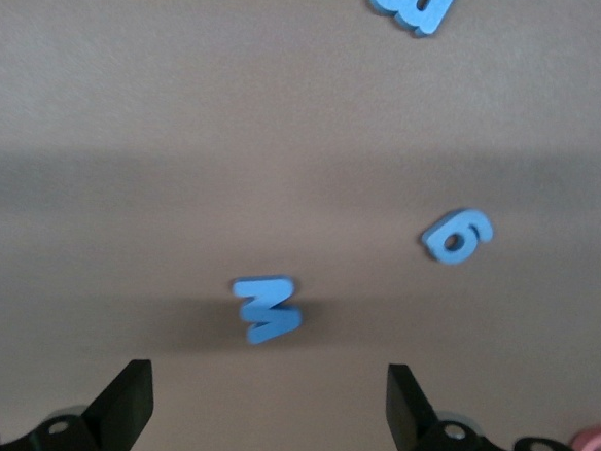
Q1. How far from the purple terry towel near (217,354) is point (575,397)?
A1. Not visible.

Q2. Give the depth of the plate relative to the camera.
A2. No plate in this image.

Q3. Where in the image do you see a blue zigzag letter, and how far from the camera (in millimetres)?
A3. (268,310), 221 millimetres

